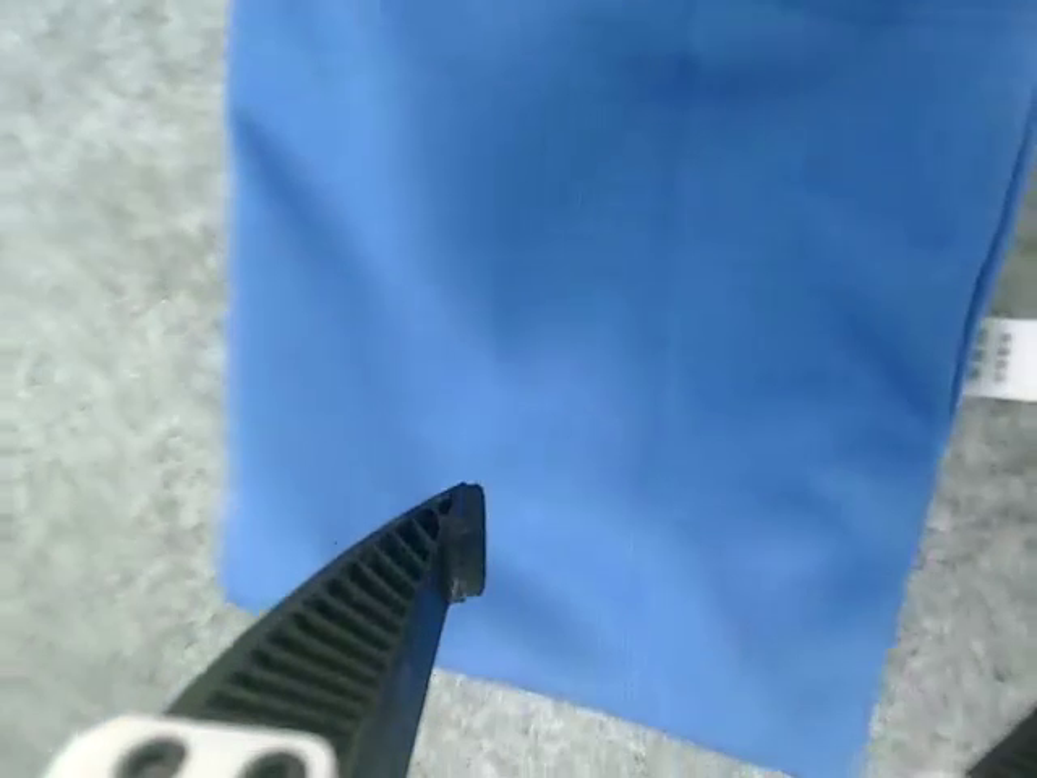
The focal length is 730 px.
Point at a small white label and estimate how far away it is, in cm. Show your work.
Pixel: (1005, 359)
Opposite edges: (999, 398), (1003, 318)
Size in the image = √((1003 − 999)² + (398 − 318)²) = 80 px
Physical size ≈ 1.6 cm
Depth = focal length × physical size / size in the image = 730 × 1.6 / 80 = 14.6 cm
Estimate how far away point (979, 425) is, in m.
0.148
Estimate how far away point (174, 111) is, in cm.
17.6
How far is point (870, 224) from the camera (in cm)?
14.3
